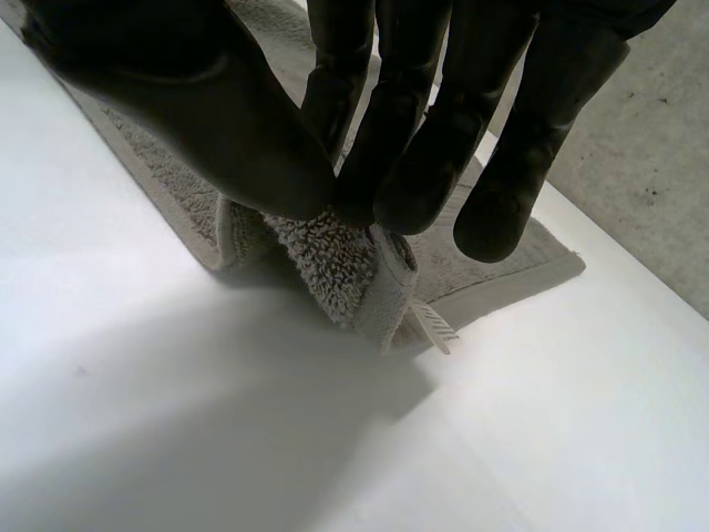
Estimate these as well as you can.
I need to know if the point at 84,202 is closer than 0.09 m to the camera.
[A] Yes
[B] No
B
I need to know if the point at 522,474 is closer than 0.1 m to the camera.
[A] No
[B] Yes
A
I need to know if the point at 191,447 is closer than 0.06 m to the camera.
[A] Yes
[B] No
B
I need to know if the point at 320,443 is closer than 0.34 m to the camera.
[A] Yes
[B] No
A
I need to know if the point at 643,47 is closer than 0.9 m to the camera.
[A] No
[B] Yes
B
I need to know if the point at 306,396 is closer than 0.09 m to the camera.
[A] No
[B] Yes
A
